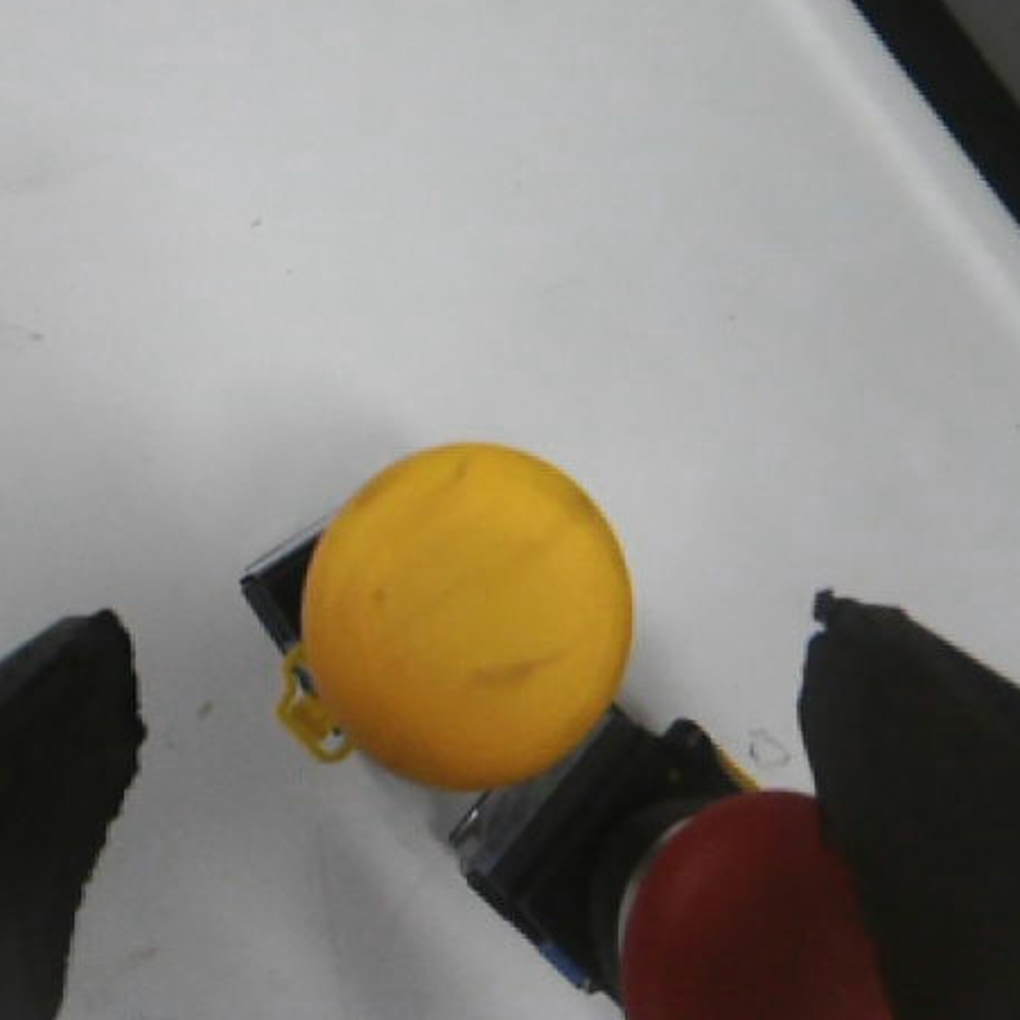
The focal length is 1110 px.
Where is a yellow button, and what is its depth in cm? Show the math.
Position in the image: (470, 592)
Opposite edges: (350, 735), (588, 498)
Size in pixels = √((588 - 350)² + (735 - 498)²) = 336 px
Real size ≈ 3.9 cm
Distance from the camera = focal length × real size / size in pixels = 1110 × 3.9 / 336 = 12.9 cm
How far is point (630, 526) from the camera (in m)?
0.214
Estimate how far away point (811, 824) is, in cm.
13.4
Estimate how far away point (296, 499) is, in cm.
19.7
